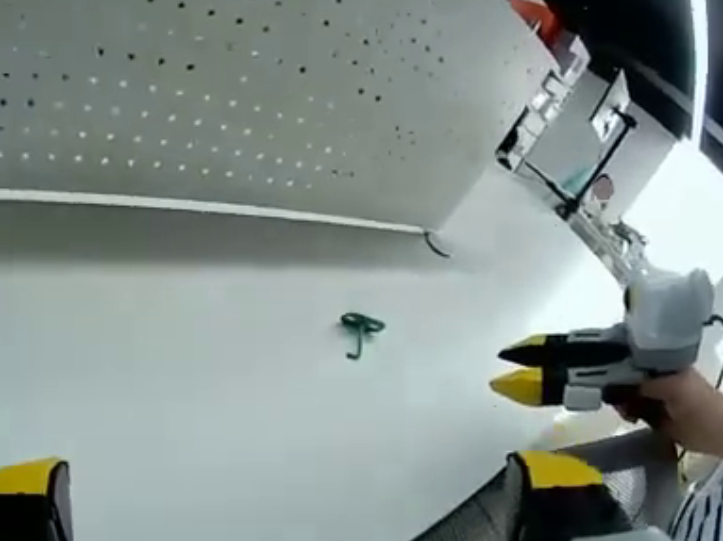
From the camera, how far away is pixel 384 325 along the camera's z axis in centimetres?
39.0

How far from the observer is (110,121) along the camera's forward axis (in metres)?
0.272

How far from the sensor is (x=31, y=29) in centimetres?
17.5

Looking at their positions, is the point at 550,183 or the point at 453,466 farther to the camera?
the point at 550,183

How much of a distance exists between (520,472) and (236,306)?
28.3 cm

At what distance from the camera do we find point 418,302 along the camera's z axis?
1.623 feet

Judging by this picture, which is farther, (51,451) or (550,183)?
(550,183)

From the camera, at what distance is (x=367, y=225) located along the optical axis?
22.47 inches

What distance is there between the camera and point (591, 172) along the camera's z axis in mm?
1972

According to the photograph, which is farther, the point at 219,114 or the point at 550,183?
the point at 550,183

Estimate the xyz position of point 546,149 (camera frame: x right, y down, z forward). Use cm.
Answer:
(248.0, -154.2, 466.5)

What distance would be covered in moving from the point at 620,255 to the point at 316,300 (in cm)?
339.8

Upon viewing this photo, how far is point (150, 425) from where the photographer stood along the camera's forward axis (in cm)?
21.3

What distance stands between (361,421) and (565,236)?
4.889 ft

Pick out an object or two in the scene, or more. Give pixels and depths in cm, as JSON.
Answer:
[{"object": "round white table", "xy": [116, 425], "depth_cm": 19.9}, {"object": "white pegboard mounting plate", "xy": [191, 48], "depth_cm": 26.7}]

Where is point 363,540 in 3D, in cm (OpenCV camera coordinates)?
(1.0, 18.7, 23.3)

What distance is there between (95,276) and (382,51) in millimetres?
344

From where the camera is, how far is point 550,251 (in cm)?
113.5
